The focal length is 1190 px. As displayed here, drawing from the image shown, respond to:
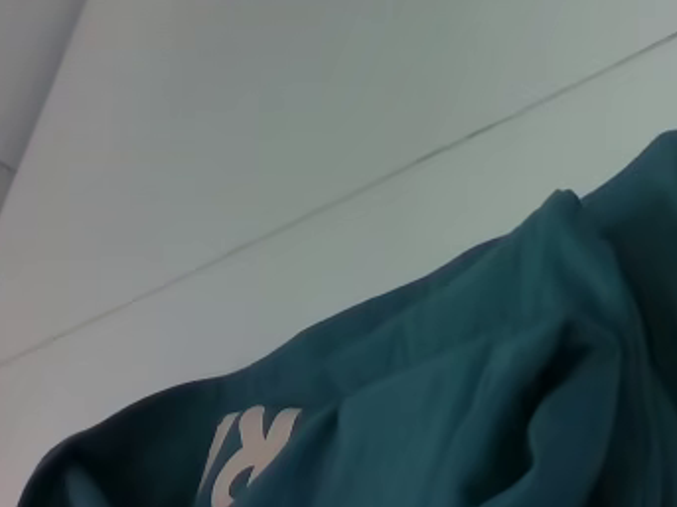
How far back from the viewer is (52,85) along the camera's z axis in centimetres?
105.6

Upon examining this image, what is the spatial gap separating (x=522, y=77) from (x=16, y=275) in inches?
20.28

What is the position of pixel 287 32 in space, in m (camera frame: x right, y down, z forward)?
(-0.030, -0.130, 0.703)

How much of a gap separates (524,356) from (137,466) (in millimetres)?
232

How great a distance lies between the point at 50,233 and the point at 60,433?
0.223 metres

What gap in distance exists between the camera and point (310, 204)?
57.7cm

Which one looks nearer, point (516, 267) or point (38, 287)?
point (516, 267)

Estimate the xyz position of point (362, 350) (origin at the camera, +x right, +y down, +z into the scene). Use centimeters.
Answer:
(0.9, 3.6, 44.1)

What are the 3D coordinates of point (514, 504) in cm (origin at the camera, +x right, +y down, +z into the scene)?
(4.3, 6.2, 29.4)

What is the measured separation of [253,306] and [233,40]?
25.3 centimetres

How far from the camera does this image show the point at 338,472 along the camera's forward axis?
0.404 metres

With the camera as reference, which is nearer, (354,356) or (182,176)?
(354,356)

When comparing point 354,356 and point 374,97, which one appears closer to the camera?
point 354,356

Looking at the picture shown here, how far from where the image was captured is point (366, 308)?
464 mm

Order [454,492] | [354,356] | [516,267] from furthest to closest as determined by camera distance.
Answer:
[354,356] > [516,267] > [454,492]

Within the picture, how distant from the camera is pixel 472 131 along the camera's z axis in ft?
1.618

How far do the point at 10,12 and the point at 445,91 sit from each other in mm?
641

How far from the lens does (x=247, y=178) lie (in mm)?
652

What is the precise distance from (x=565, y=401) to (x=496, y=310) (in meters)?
0.079

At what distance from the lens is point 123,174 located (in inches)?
31.95

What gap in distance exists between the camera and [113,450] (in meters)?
0.506

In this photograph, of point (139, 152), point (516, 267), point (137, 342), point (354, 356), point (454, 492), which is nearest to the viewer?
point (454, 492)

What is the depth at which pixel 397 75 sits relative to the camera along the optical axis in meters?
0.569
